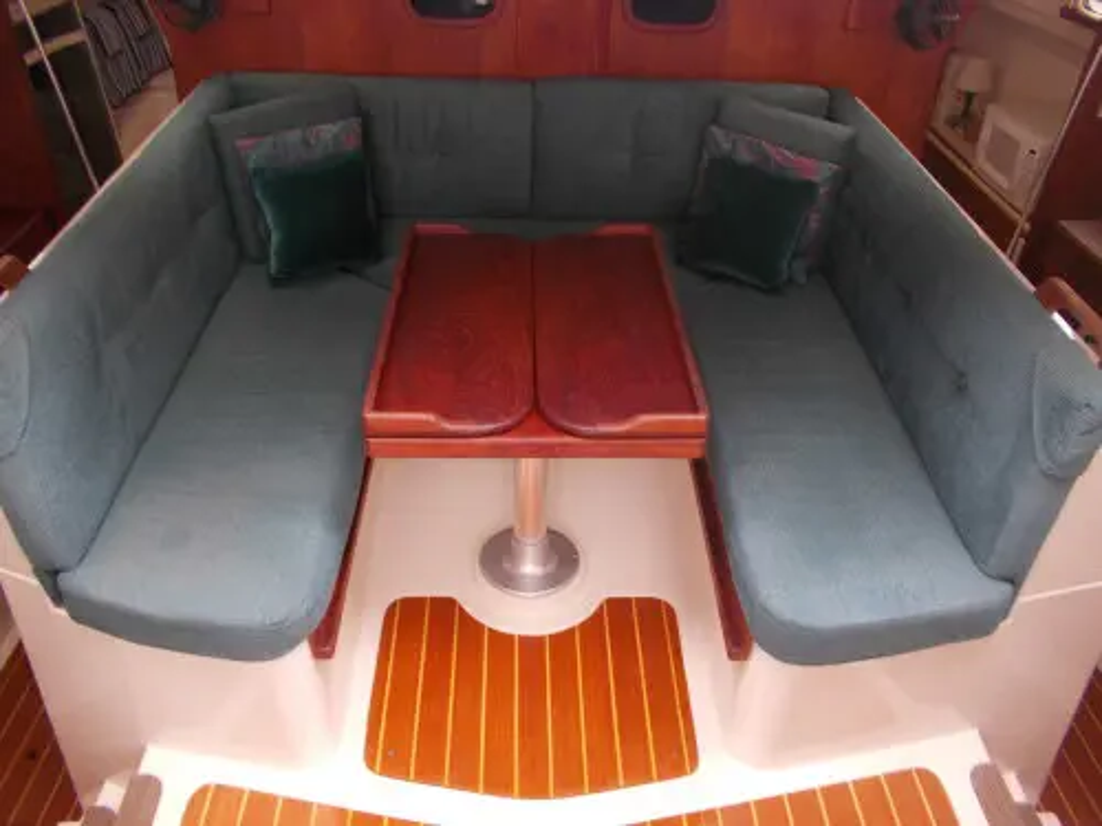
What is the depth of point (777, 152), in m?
2.52
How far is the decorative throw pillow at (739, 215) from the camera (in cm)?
249.5
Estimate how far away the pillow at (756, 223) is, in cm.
249.5
